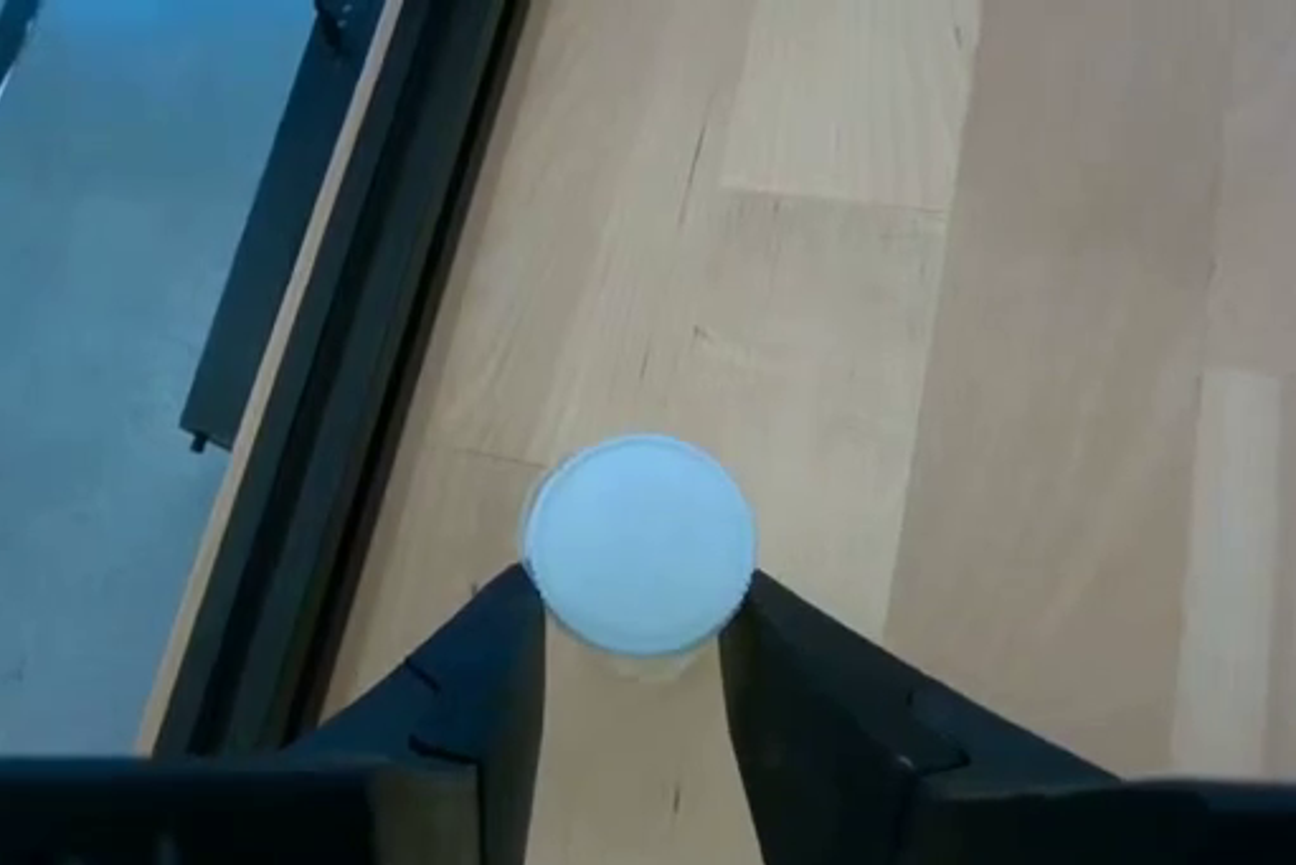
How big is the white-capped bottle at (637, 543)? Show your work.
Actual span ≈ 2.7 cm
Opposite edges: (549, 474), (731, 616)
Apparent span = √((731 − 549)² + (616 − 474)²) = 231 px
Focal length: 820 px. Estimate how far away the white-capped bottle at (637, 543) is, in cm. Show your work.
Distance from the camera = focal length × actual span / apparent span = 820 × 2.7 / 231 = 9.6 cm
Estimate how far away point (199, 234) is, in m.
1.18
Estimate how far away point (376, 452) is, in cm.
16.4
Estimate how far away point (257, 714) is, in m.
0.14
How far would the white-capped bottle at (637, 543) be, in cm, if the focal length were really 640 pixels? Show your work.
Distance from the camera = focal length × actual span / apparent span = 640 × 2.7 / 231 = 7.5 cm
